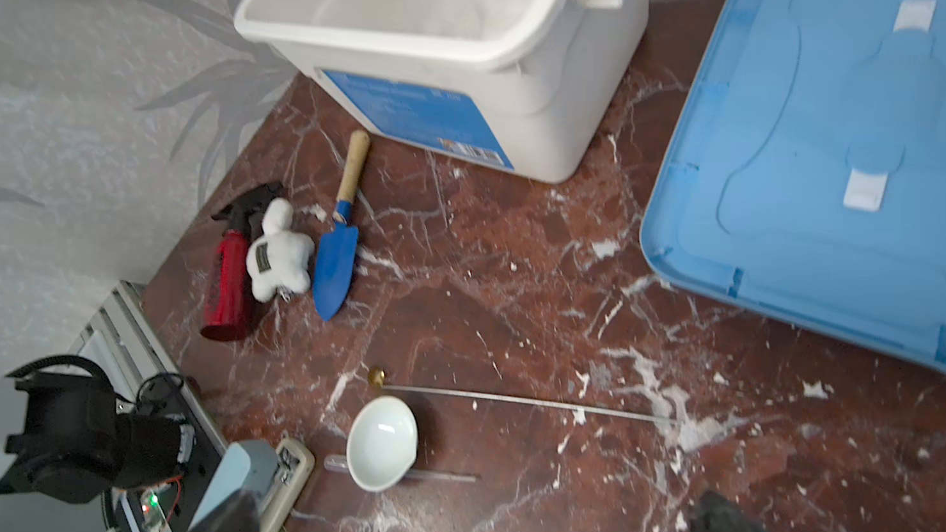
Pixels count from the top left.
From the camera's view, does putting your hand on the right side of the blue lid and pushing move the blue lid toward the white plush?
Yes
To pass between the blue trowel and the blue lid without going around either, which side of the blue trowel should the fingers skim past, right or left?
Right
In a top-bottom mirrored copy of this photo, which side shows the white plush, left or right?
Left
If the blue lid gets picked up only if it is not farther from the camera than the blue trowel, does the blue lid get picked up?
Yes
